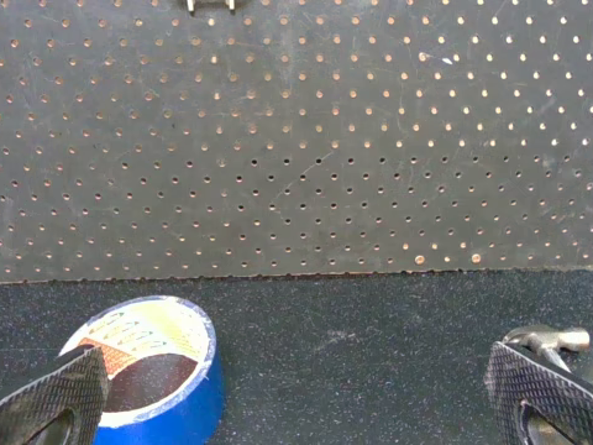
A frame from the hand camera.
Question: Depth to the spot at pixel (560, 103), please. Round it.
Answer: 31 cm

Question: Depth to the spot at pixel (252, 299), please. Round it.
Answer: 34 cm

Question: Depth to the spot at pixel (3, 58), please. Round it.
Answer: 29 cm

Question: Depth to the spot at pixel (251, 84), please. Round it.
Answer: 30 cm

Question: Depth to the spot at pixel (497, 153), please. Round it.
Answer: 33 cm

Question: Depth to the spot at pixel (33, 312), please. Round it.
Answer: 33 cm

